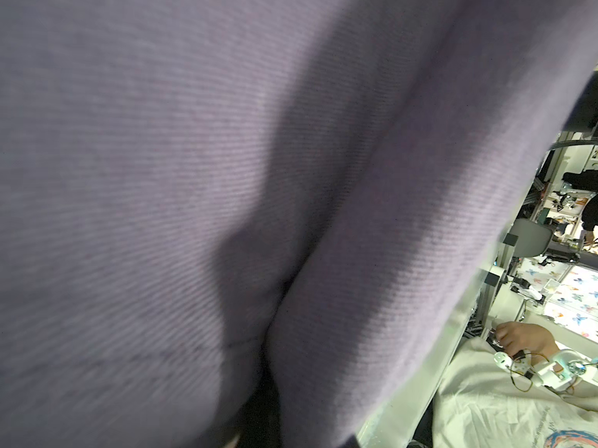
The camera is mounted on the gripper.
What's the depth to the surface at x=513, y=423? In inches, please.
Around 26.7in
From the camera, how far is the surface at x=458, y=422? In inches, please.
Around 29.4in
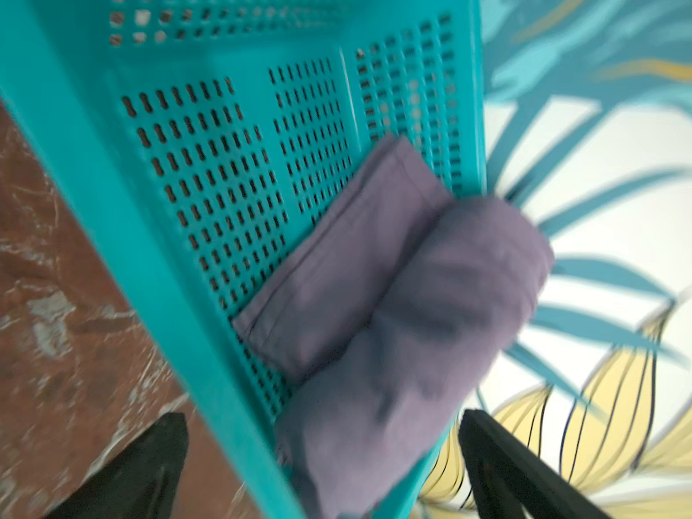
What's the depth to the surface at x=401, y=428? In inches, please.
Around 7.1in
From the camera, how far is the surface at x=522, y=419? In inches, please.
Around 13.7in
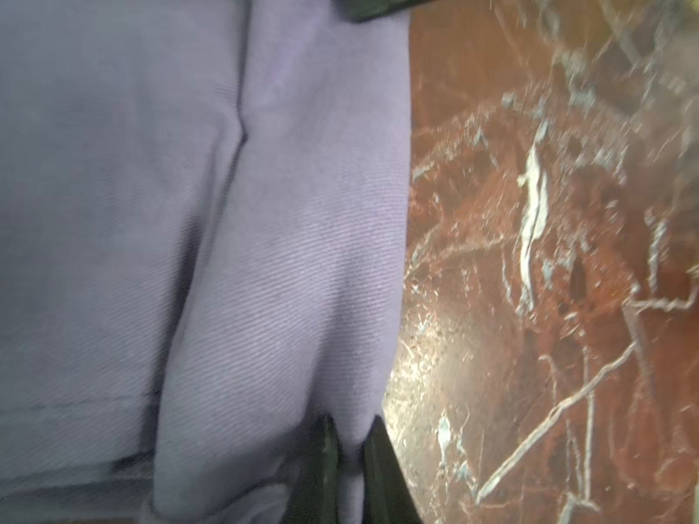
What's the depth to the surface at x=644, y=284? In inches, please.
Around 8.1in
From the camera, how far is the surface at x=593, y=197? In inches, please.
Around 8.2in
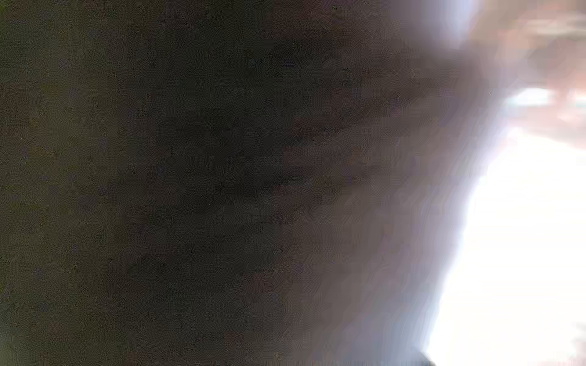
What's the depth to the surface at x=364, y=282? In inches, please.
Around 2.8in
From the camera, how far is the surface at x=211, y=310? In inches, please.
Around 2.4in
